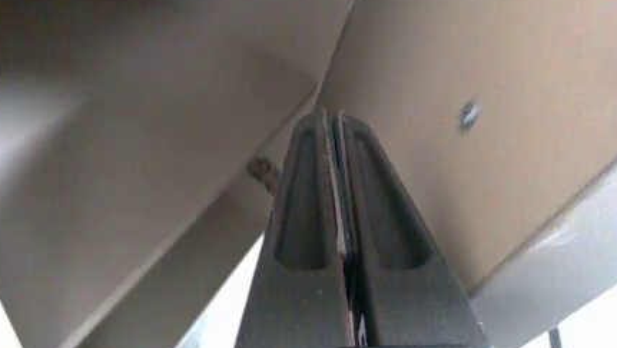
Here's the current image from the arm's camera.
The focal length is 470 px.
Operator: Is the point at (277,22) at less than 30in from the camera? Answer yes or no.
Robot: Yes.
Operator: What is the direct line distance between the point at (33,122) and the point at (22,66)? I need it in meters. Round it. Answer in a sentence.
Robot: From the point at (33,122) to the point at (22,66) it is 0.08m.
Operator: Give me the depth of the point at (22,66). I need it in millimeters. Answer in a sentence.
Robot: The estimated depth of the point at (22,66) from the camera is 440mm.
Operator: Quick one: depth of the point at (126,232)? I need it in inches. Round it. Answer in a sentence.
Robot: From where the picture was taken, the point at (126,232) is about 14in away.
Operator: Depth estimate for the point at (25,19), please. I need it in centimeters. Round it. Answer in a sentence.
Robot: From the lens, the point at (25,19) is about 48cm away.
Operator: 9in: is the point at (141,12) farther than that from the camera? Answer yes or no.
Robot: Yes.
